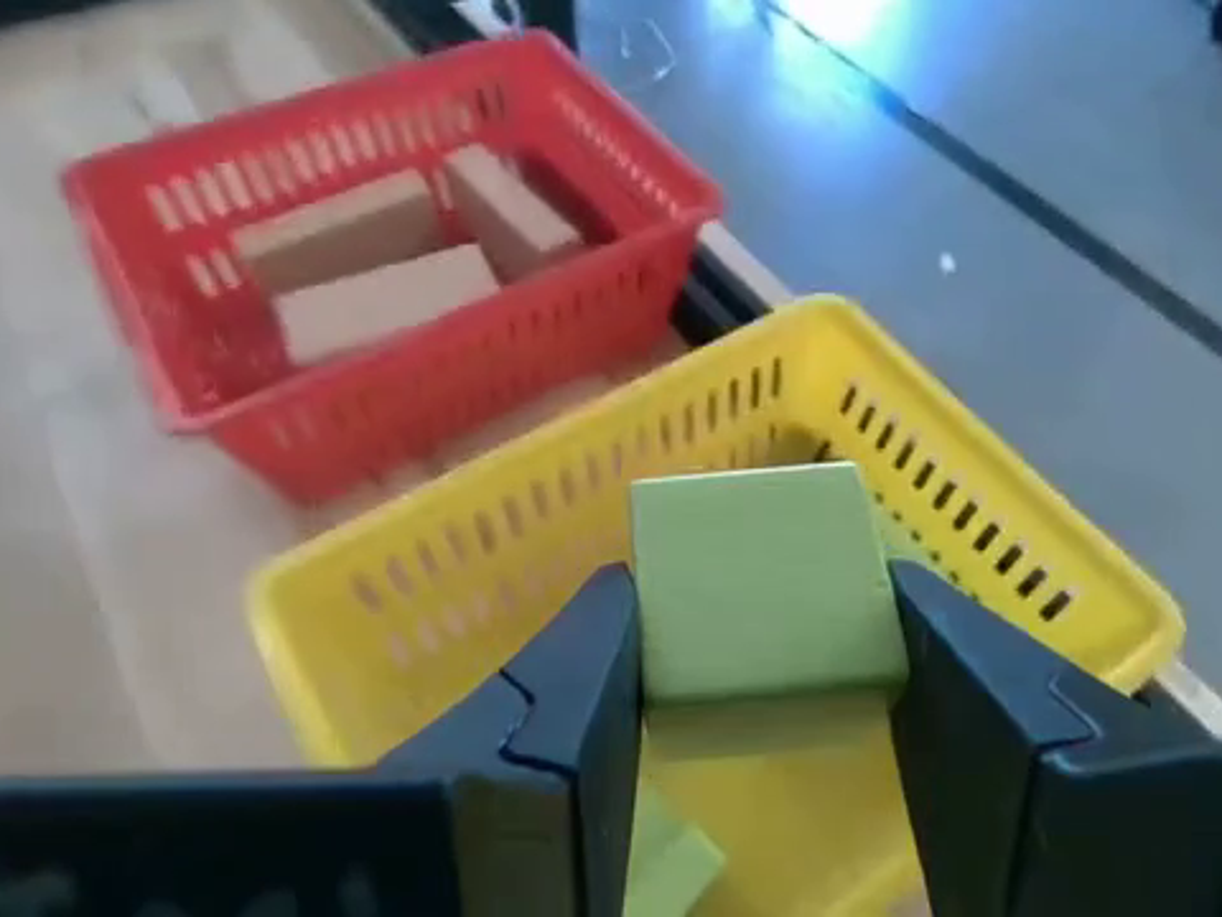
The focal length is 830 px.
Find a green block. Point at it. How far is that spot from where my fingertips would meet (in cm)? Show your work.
Where the fingertips would meet: at (754, 603), depth ~ 10.9 cm
Green block: at (772, 648), depth ~ 9.0 cm
Forward = object depth - fingertip depth = 9.0 - 10.9 = -1.9 cm
Right of the fingertips ~ 0.0 cm
Down from the fingertips ~ 0.2 cm
Distance = sqrt(forward**2 + right**2 + down**2) = sqrt((-1.9)**2 + 0.0**2 + 0.2**2) = 1.9 cm
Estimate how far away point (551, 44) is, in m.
0.273
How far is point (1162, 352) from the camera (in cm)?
142.3
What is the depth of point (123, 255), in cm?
21.9
